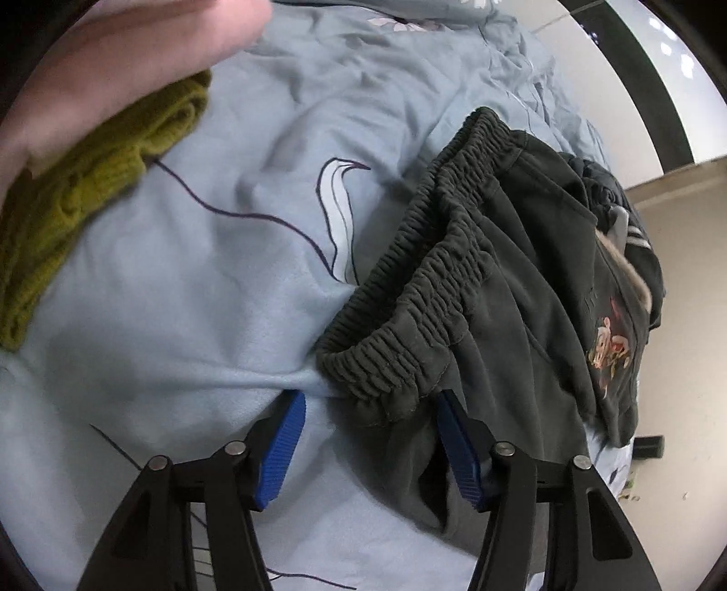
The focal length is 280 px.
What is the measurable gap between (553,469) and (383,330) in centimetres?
8.0

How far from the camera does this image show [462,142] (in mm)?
135

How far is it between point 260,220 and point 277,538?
0.152 meters

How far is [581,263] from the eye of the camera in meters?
0.145

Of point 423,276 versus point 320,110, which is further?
point 320,110

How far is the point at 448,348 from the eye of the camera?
11.5 cm

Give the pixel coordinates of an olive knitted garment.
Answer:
(91, 182)

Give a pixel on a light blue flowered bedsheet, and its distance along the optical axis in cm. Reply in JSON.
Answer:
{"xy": [191, 296], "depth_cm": 10.5}

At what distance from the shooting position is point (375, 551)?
0.113 m

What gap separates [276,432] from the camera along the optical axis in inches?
3.35

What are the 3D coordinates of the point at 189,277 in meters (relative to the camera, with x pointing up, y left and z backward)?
(0.019, 0.080, -0.106)

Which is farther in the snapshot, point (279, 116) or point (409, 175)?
point (409, 175)

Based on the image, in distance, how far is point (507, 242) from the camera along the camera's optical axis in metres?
0.146

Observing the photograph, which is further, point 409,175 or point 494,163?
point 409,175

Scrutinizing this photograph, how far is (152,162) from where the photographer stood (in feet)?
0.334

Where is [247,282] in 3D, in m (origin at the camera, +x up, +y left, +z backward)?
(0.016, 0.052, -0.114)

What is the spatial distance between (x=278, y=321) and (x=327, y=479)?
0.077m

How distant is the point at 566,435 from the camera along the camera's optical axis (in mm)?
159

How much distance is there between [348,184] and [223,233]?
2.95 inches
